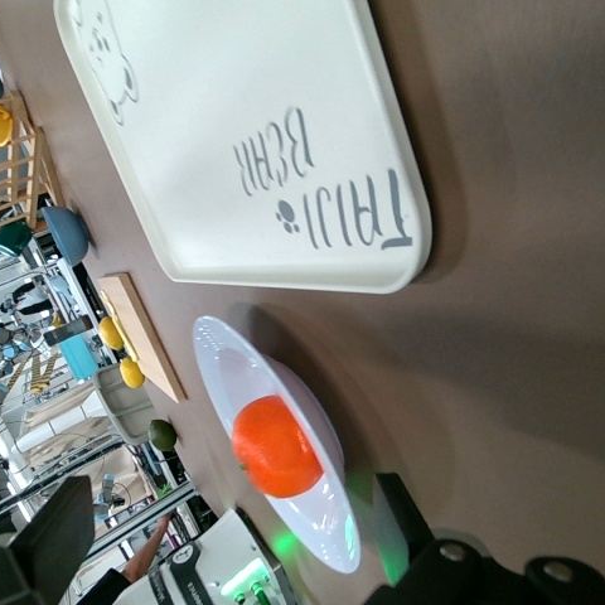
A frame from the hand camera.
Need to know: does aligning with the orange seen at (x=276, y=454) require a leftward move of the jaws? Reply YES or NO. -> NO
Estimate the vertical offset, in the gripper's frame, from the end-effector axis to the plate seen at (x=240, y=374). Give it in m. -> 0.031 m down
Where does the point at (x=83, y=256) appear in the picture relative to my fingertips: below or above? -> above
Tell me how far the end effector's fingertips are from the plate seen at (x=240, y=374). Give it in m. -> 0.259 m
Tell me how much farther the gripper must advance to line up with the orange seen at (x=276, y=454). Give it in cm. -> 16.2 cm
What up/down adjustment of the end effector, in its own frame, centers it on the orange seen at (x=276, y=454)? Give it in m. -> 0.062 m down
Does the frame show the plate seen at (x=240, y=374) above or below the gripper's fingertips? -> above
